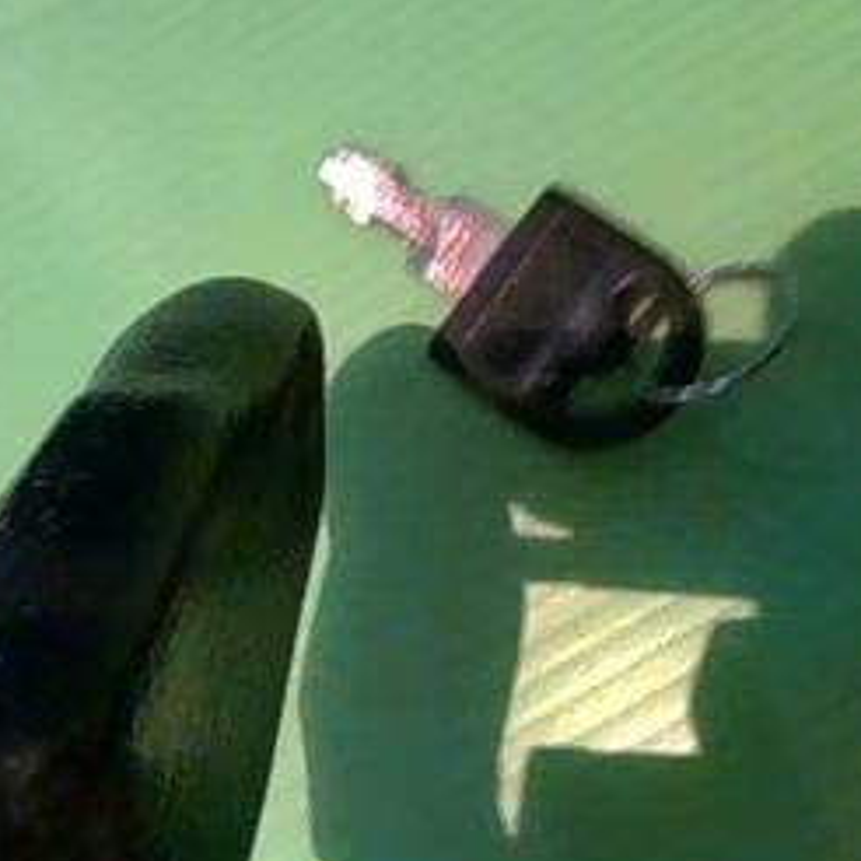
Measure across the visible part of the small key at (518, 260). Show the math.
True span ≈ 2.0 cm
Edge pixels: (446, 369), (563, 194)
Span in pixels = √((563 - 446)² + (369 - 194)²) = 211 px
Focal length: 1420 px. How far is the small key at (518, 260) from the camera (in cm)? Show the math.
Depth = focal length × true span / span in pixels = 1420 × 2.0 / 211 = 13.5 cm
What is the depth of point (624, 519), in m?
0.12
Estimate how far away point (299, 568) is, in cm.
10.3
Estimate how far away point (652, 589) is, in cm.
12.0
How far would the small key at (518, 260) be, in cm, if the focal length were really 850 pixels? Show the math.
Depth = focal length × true span / span in pixels = 850 × 2.0 / 211 = 8.1 cm
